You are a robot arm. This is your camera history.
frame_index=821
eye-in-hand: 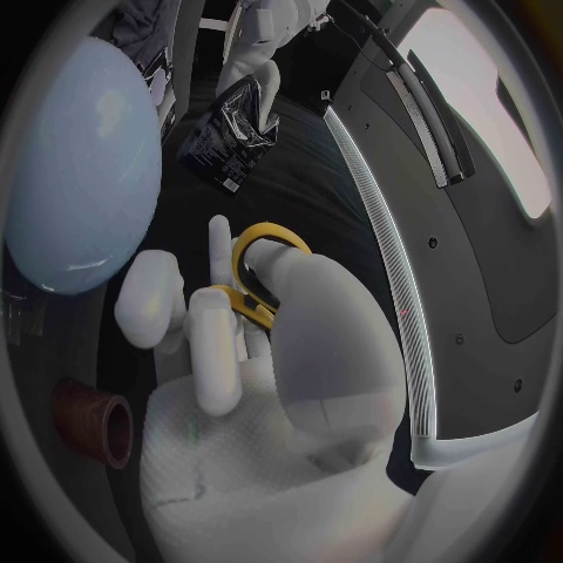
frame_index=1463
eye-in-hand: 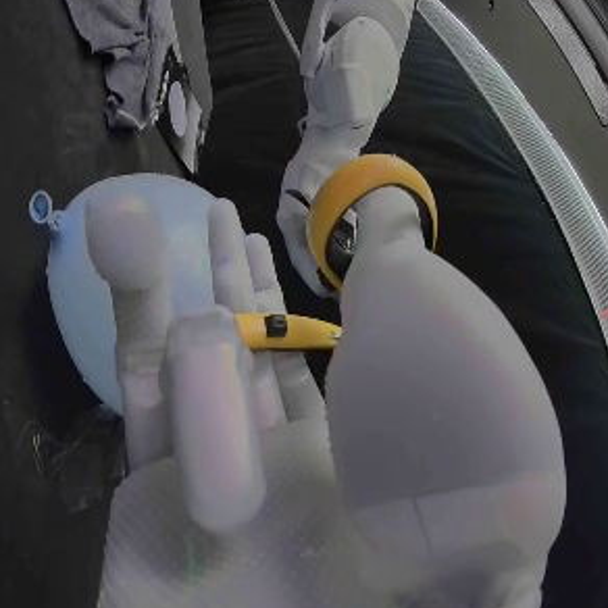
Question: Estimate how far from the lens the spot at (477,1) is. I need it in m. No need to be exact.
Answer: About 1.28 m.

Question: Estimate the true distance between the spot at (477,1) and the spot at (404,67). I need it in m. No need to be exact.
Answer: About 0.82 m.

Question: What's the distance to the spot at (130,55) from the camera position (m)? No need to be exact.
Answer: About 0.26 m.

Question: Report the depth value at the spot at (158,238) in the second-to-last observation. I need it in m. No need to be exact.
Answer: About 0.55 m.

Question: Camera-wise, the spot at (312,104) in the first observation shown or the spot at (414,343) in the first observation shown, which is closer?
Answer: The spot at (414,343) in the first observation shown.

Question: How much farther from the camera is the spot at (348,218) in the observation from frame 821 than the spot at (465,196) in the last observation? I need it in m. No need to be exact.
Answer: 0.18 m.

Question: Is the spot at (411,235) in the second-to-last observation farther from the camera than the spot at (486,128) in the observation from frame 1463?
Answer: No.

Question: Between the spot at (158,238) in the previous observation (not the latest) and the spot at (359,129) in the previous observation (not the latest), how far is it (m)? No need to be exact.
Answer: About 2.27 m.

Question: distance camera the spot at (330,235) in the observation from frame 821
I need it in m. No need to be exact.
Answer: About 1.06 m.

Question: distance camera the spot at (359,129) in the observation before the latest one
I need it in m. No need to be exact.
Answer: About 1.49 m.

